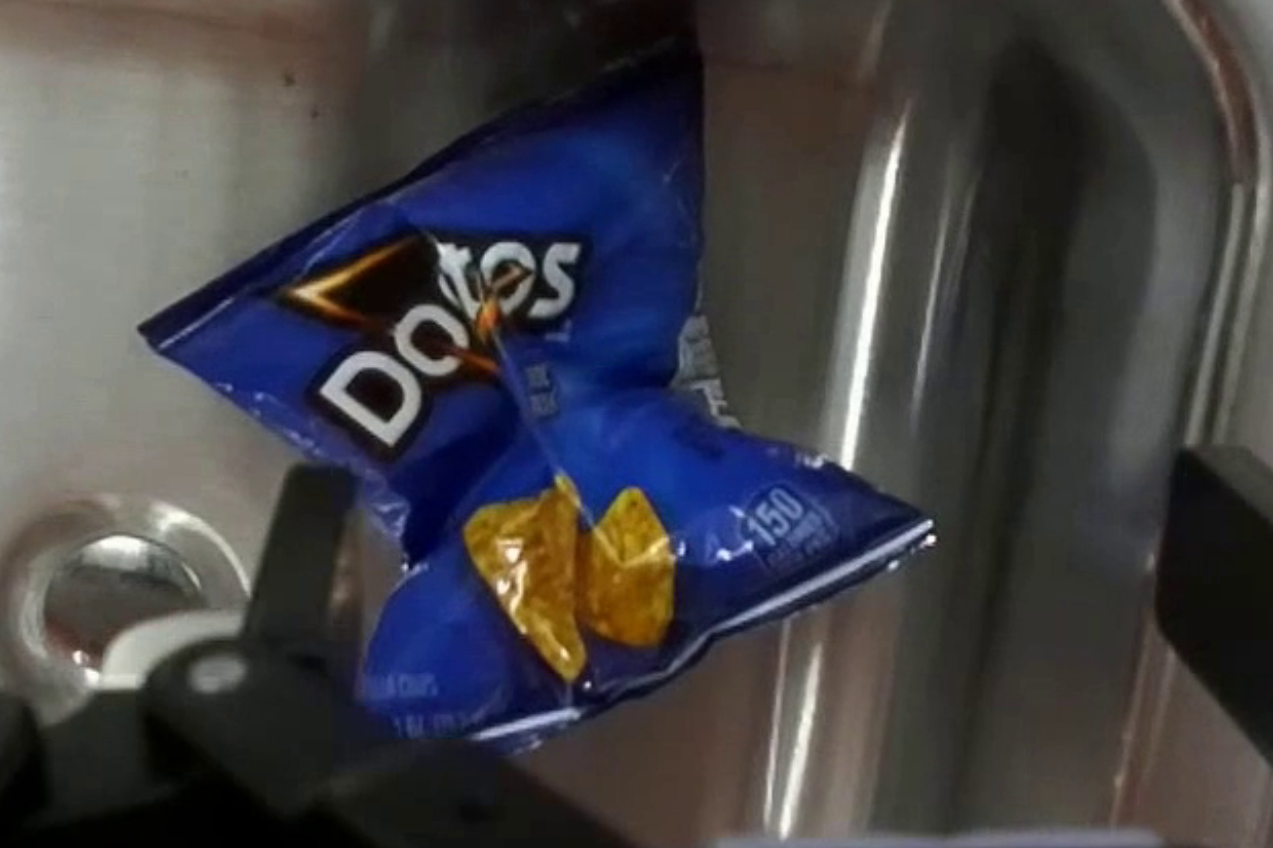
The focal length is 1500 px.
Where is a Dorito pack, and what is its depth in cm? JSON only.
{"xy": [567, 444], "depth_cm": 31.3}
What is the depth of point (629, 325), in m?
0.325
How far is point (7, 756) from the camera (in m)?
0.104
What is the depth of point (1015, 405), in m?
0.315
